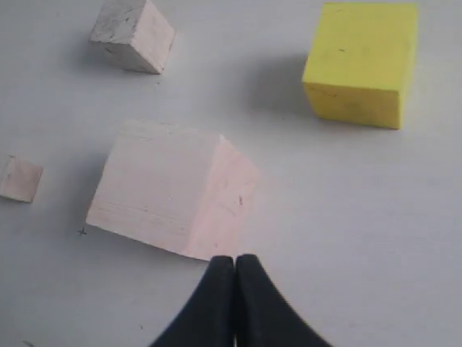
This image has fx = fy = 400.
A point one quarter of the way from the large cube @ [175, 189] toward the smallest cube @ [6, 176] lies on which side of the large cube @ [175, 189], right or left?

left

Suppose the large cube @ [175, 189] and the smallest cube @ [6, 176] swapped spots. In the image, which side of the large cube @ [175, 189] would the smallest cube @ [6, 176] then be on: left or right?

right

